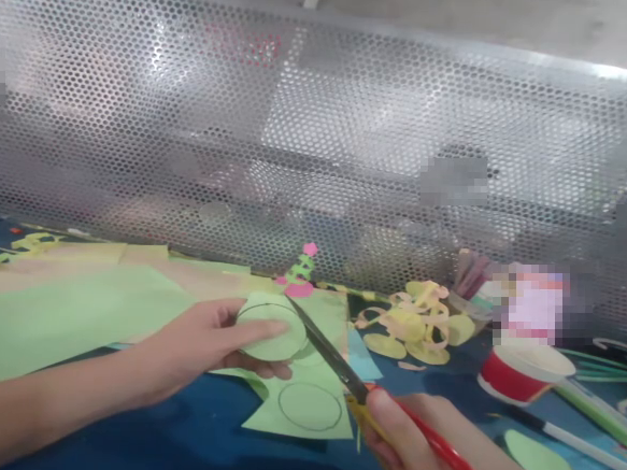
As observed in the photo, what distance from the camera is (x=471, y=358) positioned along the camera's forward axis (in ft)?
1.638

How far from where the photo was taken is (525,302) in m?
0.541

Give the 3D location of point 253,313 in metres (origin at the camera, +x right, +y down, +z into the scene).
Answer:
(-0.049, 0.081, 0.272)

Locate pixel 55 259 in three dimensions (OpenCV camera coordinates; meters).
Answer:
(-0.354, 0.045, 0.428)

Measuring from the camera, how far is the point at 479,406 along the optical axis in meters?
0.400

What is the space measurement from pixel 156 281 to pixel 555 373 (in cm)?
46.8

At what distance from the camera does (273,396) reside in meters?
0.317

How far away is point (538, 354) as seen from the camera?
16.37 inches

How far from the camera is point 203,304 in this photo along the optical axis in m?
0.261

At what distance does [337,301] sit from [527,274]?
27.3 centimetres

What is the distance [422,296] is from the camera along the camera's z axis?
0.428m

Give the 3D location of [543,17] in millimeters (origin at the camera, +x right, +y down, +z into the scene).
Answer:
(1073, -1364, 1669)

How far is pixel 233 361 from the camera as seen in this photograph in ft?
0.888

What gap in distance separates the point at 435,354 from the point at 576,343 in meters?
0.280

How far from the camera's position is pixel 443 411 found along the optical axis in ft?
0.806
